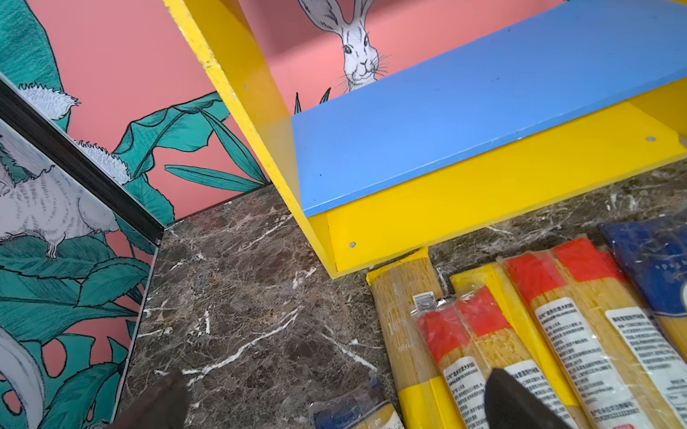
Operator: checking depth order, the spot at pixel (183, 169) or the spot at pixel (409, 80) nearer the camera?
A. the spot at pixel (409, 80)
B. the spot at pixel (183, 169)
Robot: A
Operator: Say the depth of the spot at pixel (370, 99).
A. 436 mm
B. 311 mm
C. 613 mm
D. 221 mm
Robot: A
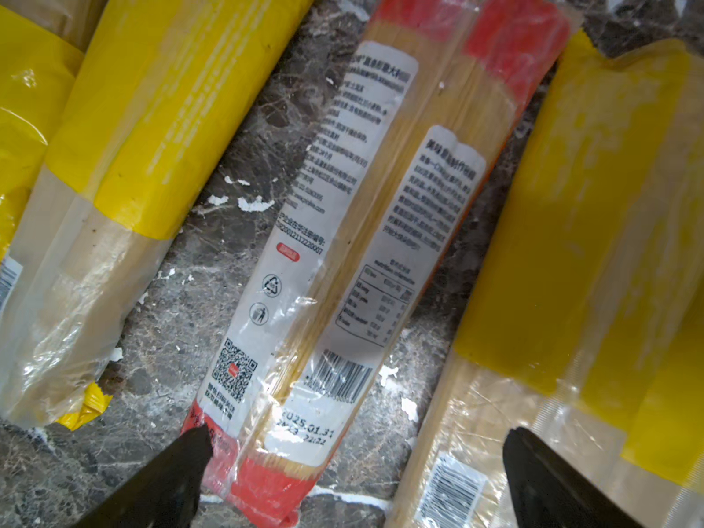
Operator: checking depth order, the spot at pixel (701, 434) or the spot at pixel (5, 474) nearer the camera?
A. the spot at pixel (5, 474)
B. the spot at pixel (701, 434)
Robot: B
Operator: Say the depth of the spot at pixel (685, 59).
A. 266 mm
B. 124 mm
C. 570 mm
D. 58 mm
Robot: B
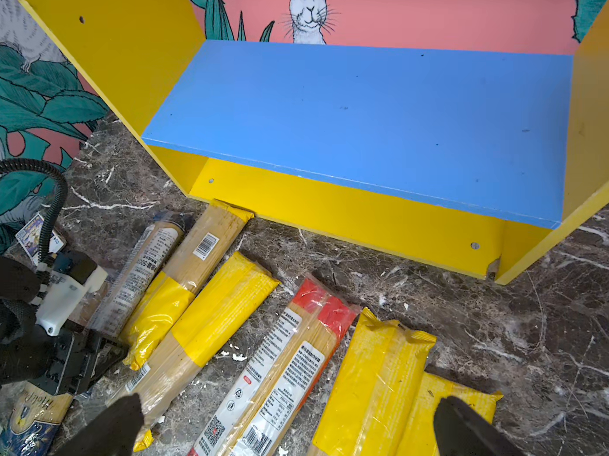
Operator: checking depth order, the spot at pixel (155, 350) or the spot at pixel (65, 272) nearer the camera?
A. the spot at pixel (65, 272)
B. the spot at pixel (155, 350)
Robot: A
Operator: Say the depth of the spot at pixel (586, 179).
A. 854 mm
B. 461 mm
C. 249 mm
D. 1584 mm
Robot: C
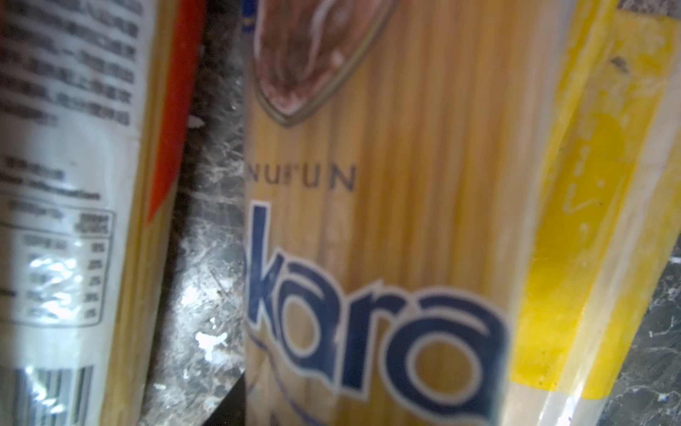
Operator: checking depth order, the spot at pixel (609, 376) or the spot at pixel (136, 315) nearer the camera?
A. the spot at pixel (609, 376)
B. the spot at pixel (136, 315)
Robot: B
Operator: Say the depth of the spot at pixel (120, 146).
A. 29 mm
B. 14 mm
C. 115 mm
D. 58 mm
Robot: D
